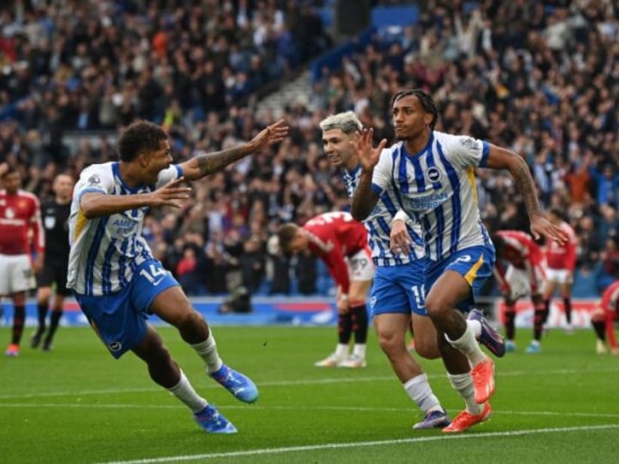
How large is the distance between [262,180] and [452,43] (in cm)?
588

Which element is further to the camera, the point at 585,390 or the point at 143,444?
the point at 585,390

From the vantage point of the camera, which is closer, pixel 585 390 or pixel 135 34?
pixel 585 390

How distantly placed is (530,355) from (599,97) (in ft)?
39.5

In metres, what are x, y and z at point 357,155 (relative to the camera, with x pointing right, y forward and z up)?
(0.35, 10.88, 0.55)

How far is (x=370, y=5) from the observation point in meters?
44.6

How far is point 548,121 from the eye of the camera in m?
32.7

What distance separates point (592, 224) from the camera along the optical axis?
101 ft

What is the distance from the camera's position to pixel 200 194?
3624 centimetres

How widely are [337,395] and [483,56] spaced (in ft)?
69.5

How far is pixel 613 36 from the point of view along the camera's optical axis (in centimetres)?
3372

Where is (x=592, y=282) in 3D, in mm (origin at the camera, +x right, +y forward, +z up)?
(5726, 30733, -1019)

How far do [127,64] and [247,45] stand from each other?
339 cm

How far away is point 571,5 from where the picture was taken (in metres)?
36.5

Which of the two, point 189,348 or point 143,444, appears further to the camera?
point 189,348

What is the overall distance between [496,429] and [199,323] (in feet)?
8.10

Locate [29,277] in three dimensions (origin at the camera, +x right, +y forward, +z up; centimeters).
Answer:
(-406, 2203, -66)

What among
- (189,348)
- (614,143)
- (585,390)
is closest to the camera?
(585,390)

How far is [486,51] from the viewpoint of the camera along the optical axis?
116ft

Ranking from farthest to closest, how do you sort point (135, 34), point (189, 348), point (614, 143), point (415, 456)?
point (135, 34)
point (614, 143)
point (189, 348)
point (415, 456)

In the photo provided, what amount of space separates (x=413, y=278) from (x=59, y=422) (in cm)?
320

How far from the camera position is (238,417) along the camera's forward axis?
13.1 meters

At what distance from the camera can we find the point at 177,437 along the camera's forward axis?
11.3m
